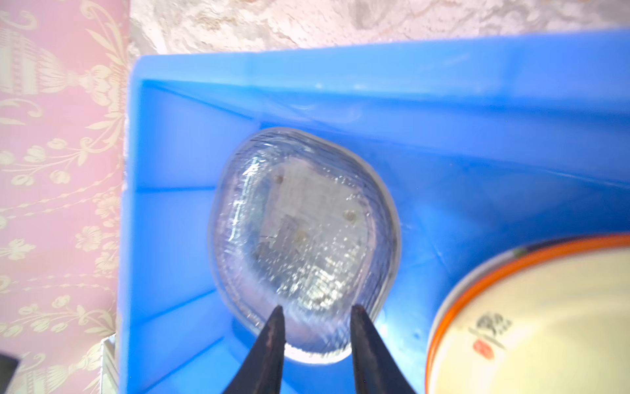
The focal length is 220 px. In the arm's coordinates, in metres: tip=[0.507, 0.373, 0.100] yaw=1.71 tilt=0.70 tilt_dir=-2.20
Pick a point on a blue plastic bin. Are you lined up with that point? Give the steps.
Blue plastic bin: pixel (535, 91)
Where the gripper would land if lowered straight down: (360, 278)
Gap right in the picture ≈ 0.062 m
Gap up in the picture ≈ 0.069 m
Picture right, in the arm's axes = (cos(yaw), sin(yaw)) = (cos(1.71), sin(1.71)) = (-0.139, 0.990)
Picture up, in the arm's axes = (-sin(yaw), cos(yaw)) = (-0.990, -0.139)
Move = gap right × picture right + gap up × picture up = 0.062 × (-0.139, 0.990) + 0.069 × (-0.990, -0.139) = (-0.077, 0.052) m
Target = tip + move = (0.507, 0.373) + (-0.077, 0.052) = (0.430, 0.425) m
Distance to move = √((-0.077)² + 0.052²) = 0.093 m
Lined up (within 0.02 m)? 0.093 ≥ 0.02, so no
